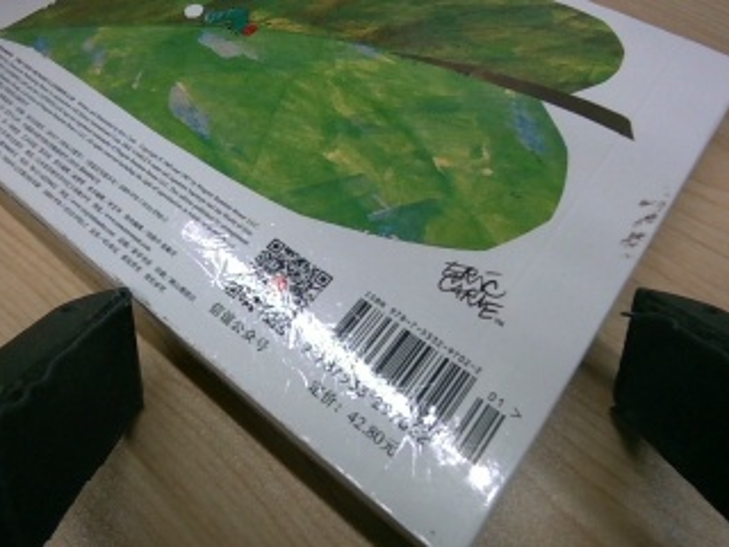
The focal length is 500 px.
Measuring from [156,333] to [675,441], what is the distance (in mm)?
93

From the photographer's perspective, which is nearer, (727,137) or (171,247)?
(171,247)

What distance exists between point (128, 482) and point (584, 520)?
0.271 ft

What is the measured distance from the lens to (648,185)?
0.094 meters

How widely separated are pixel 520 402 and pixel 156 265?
6.4 centimetres

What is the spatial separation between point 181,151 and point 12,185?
0.042 meters

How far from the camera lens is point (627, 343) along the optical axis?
8.1 centimetres

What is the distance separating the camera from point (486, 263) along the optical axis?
85mm

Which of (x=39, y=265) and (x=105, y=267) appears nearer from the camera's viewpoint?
(x=105, y=267)

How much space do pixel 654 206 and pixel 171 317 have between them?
0.087 metres

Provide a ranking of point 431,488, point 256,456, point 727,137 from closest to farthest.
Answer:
point 431,488 < point 256,456 < point 727,137

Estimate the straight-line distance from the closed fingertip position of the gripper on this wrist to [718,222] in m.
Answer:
0.083

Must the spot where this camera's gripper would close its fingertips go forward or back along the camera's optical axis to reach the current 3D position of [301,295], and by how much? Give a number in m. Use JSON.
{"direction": "back", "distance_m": 0.031}

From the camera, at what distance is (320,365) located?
0.077 metres

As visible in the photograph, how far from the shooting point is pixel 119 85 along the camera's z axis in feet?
0.337

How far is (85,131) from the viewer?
9.8cm

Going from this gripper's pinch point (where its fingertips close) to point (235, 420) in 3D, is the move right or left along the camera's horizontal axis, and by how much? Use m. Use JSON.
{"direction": "left", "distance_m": 0.026}

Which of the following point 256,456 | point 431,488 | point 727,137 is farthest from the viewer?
point 727,137

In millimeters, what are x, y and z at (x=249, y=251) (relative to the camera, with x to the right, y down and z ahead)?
(-20, -4, 85)

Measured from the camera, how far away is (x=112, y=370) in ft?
0.232

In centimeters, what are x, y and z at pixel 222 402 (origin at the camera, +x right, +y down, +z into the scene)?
(-2.8, 2.5, 9.5)

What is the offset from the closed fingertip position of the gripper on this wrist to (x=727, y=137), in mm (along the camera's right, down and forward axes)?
(91, -41, 19)

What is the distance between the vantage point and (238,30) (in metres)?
0.111

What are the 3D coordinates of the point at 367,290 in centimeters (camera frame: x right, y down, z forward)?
(0.0, 0.3, 8.2)

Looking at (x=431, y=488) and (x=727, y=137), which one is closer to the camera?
(x=431, y=488)

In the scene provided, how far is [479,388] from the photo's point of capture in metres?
0.076
